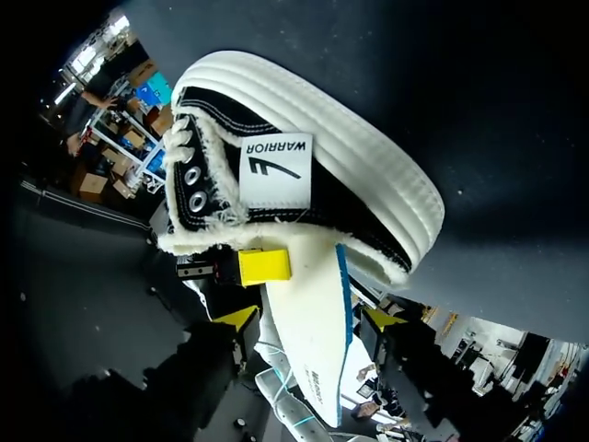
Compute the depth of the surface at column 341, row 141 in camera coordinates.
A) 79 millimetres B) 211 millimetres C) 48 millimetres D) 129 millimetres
A)

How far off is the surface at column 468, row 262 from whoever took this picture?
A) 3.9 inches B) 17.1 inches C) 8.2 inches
A)

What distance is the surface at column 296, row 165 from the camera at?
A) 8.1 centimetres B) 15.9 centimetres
A)

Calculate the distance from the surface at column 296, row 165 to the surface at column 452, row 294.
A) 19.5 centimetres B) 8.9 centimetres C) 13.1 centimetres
A)

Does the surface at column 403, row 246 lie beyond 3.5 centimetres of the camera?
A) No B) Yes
B)

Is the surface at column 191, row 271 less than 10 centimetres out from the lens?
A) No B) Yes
A)

